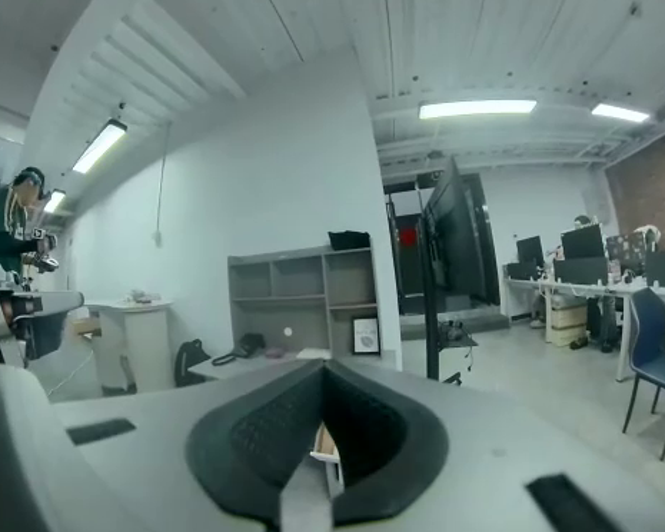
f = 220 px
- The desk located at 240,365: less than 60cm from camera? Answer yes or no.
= no
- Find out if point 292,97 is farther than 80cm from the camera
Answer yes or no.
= yes
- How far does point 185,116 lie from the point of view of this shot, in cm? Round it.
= 162
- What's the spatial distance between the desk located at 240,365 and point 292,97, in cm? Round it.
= 182
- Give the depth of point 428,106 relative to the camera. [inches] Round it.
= 57
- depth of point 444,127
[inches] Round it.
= 88
